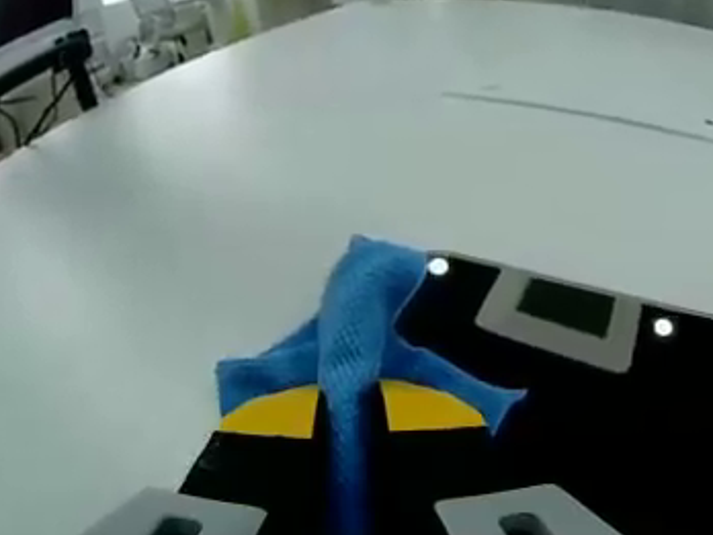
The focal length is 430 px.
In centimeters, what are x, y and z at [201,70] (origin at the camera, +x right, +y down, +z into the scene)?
(-22.0, -27.5, 54.0)

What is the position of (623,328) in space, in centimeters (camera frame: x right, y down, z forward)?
(10.0, 2.7, 14.0)

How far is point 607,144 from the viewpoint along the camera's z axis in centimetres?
25.2

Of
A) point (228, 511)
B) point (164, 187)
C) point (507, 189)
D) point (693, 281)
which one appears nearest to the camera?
point (228, 511)

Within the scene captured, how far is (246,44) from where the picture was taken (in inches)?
25.56

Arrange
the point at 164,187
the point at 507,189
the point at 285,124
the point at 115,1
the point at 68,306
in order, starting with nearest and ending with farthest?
the point at 68,306
the point at 507,189
the point at 164,187
the point at 285,124
the point at 115,1

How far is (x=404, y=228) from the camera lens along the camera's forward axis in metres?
0.212

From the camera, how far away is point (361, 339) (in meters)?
0.116

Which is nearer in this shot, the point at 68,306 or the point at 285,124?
the point at 68,306

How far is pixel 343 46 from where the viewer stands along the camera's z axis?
52.8cm

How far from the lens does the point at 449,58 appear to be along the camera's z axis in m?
0.430

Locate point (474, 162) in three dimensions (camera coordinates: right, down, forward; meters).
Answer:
(0.072, -0.062, 0.251)

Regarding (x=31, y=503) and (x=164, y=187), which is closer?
(x=31, y=503)

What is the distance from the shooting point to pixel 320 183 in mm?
253

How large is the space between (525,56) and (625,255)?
34.1 centimetres

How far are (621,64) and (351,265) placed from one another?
44.6 cm

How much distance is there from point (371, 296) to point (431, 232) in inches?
3.56

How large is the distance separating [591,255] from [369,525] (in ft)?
0.500

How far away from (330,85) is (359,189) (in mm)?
207

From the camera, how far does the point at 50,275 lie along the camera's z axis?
211 mm

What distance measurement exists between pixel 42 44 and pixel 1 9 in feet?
0.760

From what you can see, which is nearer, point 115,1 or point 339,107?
point 339,107

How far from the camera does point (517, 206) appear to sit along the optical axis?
0.214m
